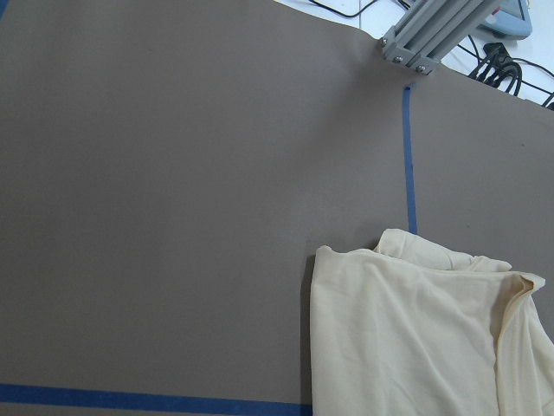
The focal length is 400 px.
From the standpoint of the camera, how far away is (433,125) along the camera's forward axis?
18.18 inches

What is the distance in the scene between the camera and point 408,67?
479 millimetres

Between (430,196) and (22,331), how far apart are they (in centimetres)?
37.6

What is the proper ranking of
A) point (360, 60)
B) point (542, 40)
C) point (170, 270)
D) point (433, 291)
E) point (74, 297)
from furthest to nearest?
point (542, 40) → point (360, 60) → point (433, 291) → point (170, 270) → point (74, 297)

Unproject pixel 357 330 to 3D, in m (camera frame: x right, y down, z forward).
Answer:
(0.067, 0.101, 0.338)

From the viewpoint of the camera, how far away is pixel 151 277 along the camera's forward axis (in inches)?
11.55

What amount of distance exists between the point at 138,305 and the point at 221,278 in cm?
6.3

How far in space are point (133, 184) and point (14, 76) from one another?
0.398 ft

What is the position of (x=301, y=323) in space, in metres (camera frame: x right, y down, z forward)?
(0.020, 0.091, 0.324)

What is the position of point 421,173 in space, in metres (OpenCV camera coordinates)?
(0.154, -0.039, 0.430)

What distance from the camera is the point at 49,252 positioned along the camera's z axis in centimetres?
27.4

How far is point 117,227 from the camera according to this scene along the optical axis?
0.296 metres

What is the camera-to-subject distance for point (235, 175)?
34.7 centimetres

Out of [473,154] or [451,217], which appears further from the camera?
[473,154]

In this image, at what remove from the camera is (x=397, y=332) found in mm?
352

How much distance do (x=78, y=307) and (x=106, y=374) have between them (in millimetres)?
48

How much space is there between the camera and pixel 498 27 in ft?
2.470

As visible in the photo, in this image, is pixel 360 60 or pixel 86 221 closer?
pixel 86 221

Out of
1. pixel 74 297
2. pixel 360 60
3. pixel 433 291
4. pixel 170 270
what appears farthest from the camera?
pixel 360 60

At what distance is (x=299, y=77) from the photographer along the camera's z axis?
41.1 cm

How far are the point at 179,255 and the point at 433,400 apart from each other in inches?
9.55

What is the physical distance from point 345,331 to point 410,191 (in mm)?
166

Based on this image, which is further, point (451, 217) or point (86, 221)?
point (451, 217)
